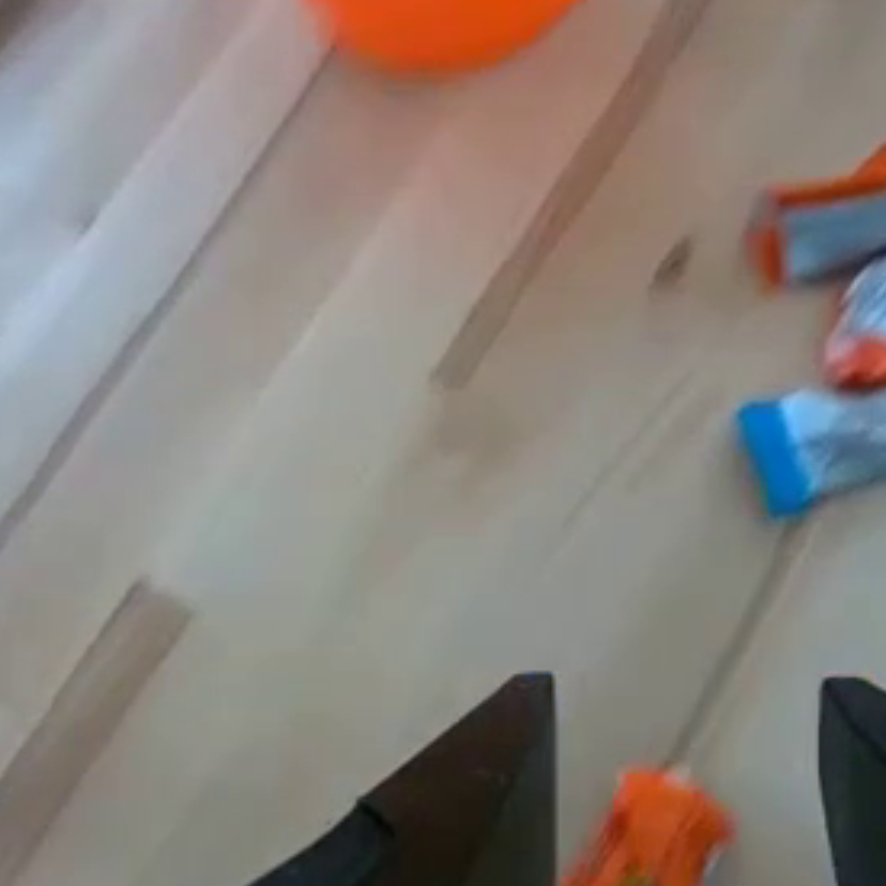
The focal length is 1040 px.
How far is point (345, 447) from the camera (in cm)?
31.4
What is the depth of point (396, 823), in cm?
7.2
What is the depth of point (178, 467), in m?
0.318
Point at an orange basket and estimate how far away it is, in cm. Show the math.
Pixel: (428, 11)
Edge pixels: (316, 11), (563, 11)
Apparent size = 563 - 316 = 247 px
Real size ~ 7.9 cm
Depth = focal length * real size / apparent size = 1040 * 7.9 / 247 = 33.3 cm
